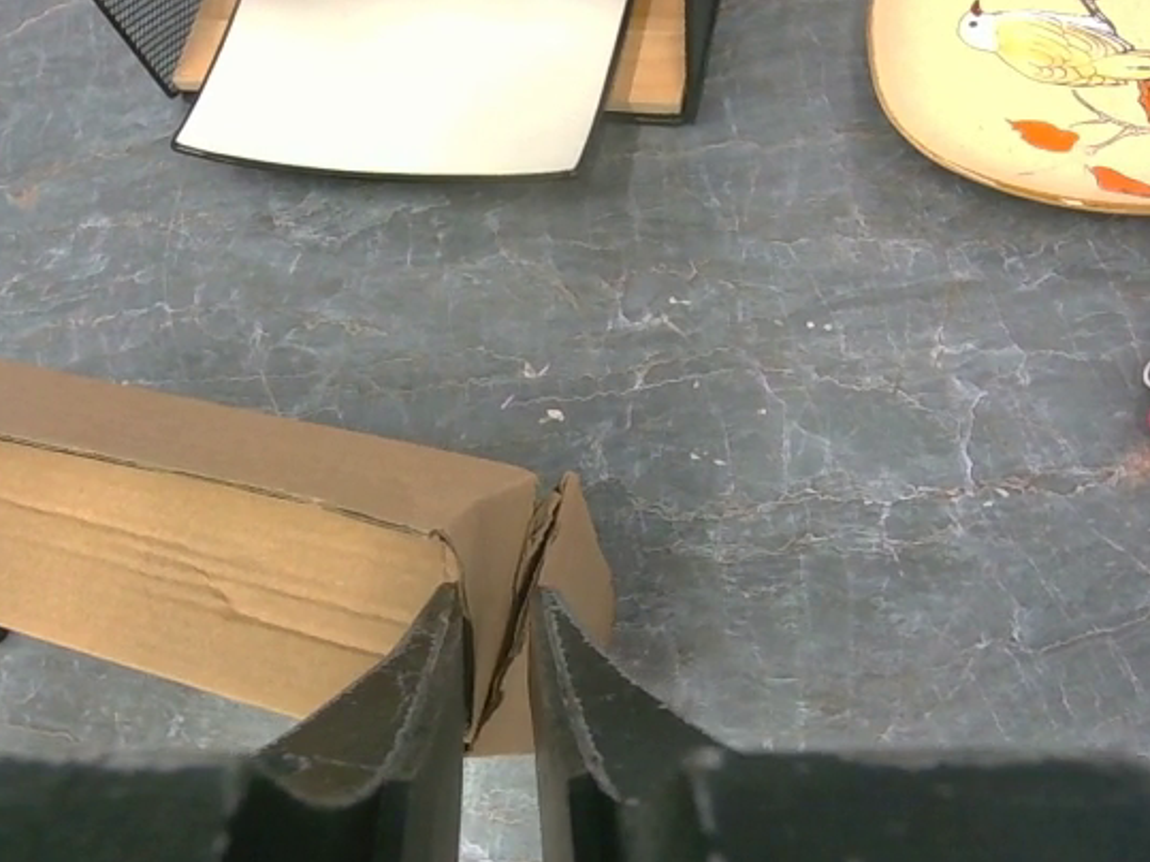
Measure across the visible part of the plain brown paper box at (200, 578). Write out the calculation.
True size ~ 6.6 cm
Edges: (180, 681), (235, 409)
Apparent size = sqrt((235 - 180)**2 + (681 - 409)**2) = 278 px
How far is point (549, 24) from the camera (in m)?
0.400
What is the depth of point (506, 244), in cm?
40.3
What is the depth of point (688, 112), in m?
0.390
